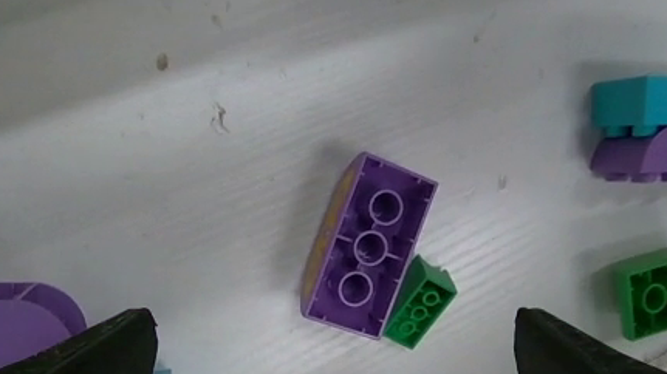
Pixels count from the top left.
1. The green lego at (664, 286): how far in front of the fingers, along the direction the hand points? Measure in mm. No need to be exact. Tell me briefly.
76 mm along the approach axis.
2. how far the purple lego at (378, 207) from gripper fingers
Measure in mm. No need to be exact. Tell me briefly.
Around 93 mm, I'd say.
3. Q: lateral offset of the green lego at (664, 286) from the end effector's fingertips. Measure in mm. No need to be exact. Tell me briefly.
From here, 145 mm right.
